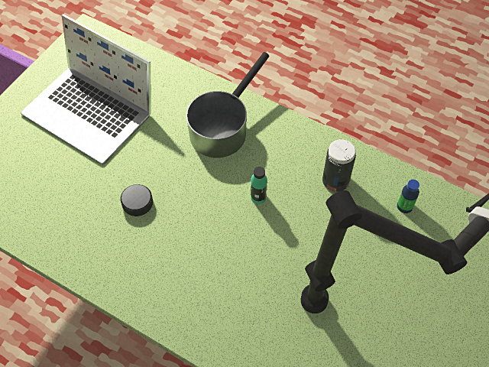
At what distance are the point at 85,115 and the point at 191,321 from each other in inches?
28.22

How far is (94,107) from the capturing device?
2030mm

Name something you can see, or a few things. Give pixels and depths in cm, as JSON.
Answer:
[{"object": "bottle", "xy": [258, 186], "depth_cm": 179.1}, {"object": "jar", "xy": [338, 165], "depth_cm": 177.7}]

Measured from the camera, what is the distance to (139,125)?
2.00 metres

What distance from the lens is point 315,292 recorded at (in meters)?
1.62

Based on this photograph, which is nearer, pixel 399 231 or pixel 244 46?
pixel 399 231

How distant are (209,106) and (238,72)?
129.2 centimetres

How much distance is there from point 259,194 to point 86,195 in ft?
1.57

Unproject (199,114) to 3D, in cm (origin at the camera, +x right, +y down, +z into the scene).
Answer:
(-13.3, -20.3, 200.6)

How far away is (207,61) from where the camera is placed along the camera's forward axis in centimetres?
329.5

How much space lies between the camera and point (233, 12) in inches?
136.60

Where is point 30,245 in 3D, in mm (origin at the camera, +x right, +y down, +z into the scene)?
(-564, 164, 1801)

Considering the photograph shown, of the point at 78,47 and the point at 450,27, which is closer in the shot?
the point at 78,47

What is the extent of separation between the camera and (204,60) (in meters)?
3.30

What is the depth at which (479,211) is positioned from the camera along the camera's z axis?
61.26 inches

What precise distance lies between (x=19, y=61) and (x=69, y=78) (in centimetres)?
65.2

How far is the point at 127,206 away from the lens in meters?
1.82

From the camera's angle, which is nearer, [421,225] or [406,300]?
[406,300]
